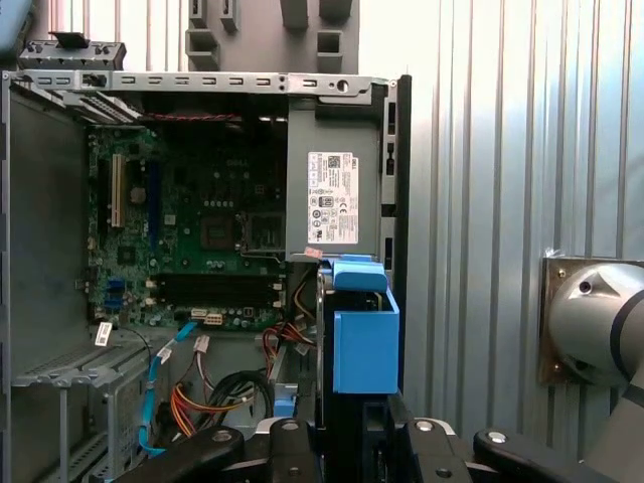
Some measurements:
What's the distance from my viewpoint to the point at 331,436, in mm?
approx. 125 mm
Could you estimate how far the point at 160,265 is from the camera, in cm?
approx. 47.7 cm
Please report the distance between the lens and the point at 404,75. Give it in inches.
approx. 12.6 in
